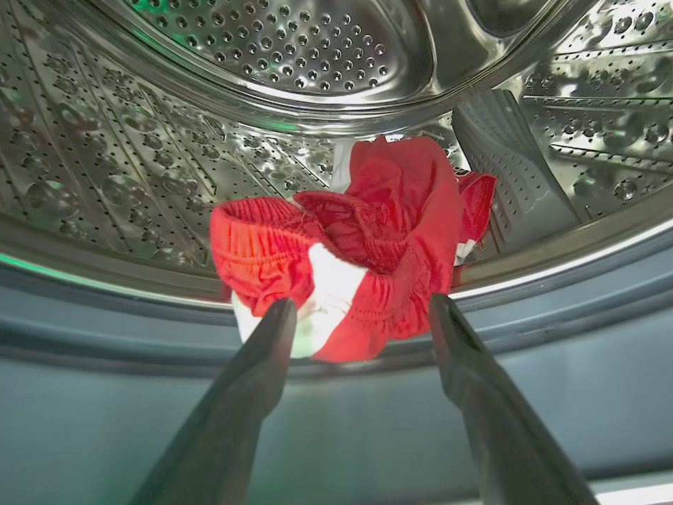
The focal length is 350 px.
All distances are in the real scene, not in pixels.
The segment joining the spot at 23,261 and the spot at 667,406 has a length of 23.1cm.
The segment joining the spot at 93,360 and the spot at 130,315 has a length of 2.0cm.
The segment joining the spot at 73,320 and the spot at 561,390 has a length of 18.5cm.
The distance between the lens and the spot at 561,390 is 13.3cm.
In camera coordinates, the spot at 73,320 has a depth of 12.4cm.
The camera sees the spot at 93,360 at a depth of 12.3cm.
